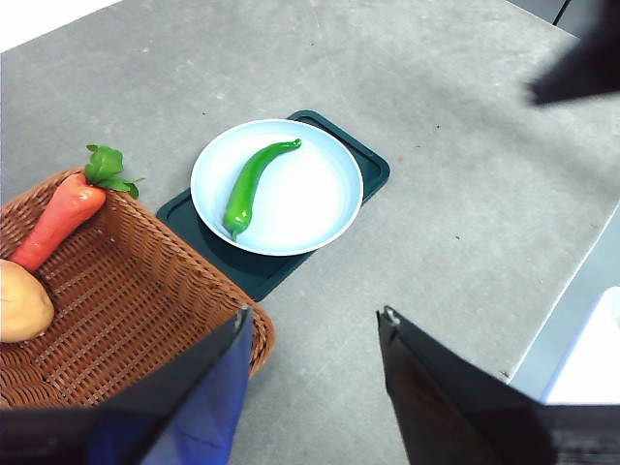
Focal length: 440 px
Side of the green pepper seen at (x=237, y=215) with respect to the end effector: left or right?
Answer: left
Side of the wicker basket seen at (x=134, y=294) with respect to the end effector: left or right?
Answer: left
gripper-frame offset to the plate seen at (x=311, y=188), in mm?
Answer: 7 millimetres left, 66 millimetres down, 413 millimetres forward
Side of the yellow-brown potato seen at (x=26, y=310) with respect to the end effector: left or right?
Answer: left
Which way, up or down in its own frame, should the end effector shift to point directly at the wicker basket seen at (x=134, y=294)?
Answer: down
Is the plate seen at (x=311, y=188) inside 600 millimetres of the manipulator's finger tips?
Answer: yes
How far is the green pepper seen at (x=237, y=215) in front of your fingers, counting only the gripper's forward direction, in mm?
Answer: 344 millimetres
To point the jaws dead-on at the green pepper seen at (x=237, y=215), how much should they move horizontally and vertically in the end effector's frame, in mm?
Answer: 87 millimetres left, 79 millimetres down
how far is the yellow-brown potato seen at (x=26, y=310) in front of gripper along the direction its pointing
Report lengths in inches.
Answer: 8.5 inches
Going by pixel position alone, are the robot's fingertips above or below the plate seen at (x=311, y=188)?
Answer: below
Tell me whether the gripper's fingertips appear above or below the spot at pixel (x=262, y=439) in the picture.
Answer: above
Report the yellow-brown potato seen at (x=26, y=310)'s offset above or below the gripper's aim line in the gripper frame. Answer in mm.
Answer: 122 millimetres down
